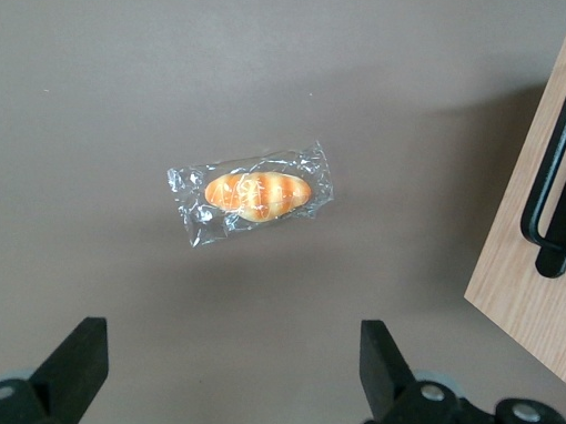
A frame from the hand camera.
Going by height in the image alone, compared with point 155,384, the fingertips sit higher.
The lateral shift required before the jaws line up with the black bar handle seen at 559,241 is 238 millimeters right.
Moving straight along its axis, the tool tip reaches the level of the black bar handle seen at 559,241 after 156 millimeters.
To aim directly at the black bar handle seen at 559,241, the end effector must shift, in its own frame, down.
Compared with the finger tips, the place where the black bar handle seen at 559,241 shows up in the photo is higher.
